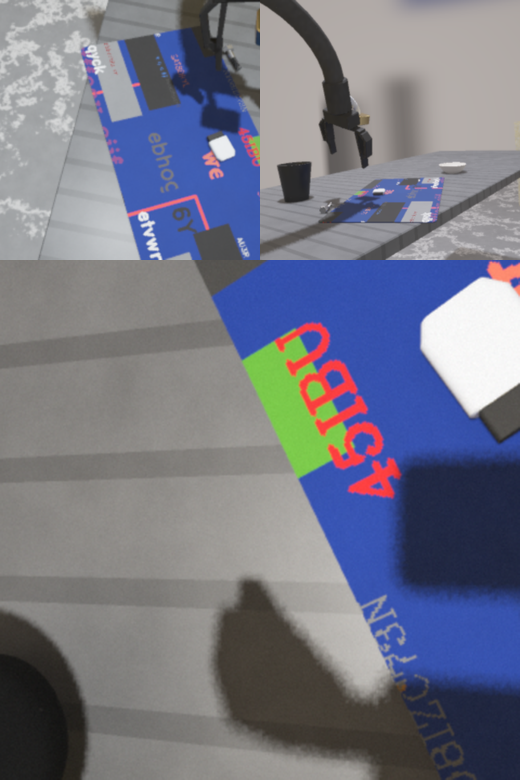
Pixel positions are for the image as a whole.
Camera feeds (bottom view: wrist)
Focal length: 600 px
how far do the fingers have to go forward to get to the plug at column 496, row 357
about 0.105 metres
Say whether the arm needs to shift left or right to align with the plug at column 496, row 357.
right
